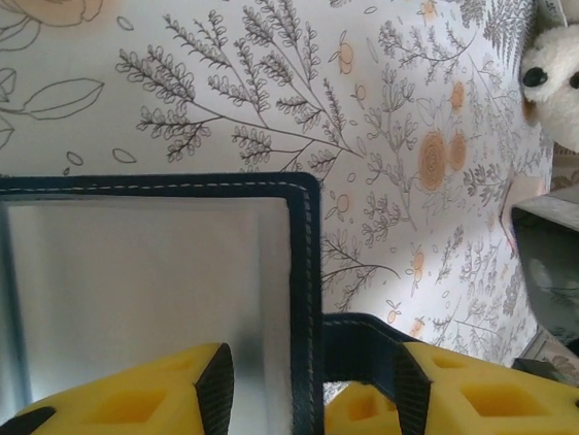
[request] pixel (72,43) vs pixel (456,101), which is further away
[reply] pixel (456,101)
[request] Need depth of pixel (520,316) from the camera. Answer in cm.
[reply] 47.0
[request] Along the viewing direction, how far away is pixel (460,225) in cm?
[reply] 30.3
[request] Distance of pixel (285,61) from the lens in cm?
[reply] 15.7
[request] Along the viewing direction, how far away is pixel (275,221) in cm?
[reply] 9.6
